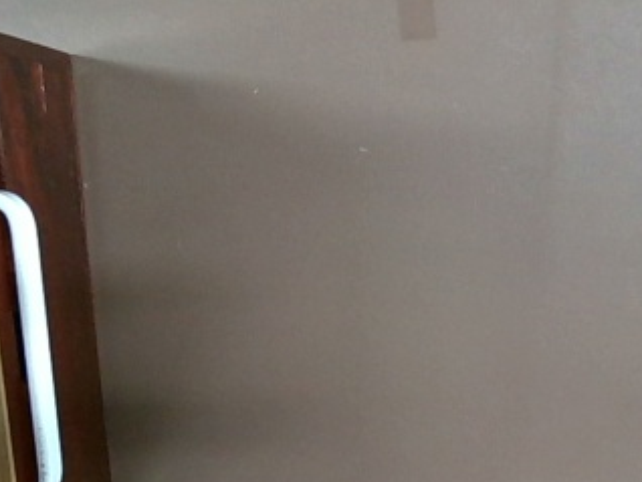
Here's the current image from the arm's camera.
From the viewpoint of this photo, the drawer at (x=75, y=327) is 0.532 metres away.
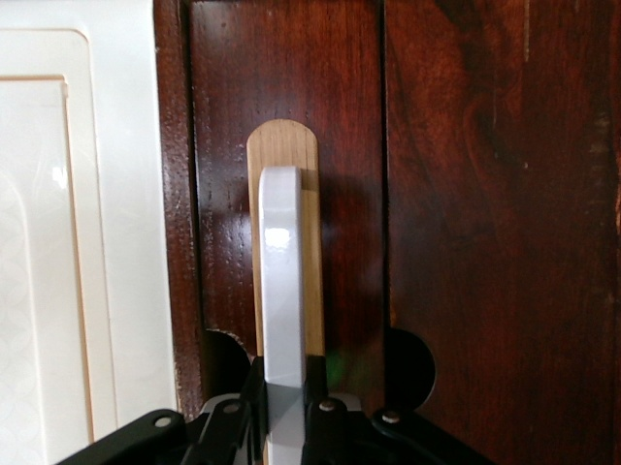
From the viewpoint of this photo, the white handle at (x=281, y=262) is 0.131 metres away.
